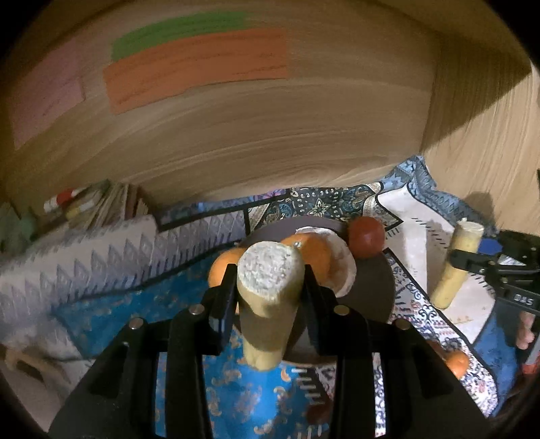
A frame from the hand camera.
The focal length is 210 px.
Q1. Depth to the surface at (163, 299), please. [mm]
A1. 191 millimetres.

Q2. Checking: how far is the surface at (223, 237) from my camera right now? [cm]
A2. 26.1 centimetres.

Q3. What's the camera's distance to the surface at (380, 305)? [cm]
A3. 18.2 centimetres.

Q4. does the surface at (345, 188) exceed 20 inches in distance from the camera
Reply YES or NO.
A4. NO.

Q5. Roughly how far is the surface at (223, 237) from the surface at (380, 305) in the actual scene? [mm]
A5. 204 millimetres.

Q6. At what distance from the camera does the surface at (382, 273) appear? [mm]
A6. 210 millimetres.

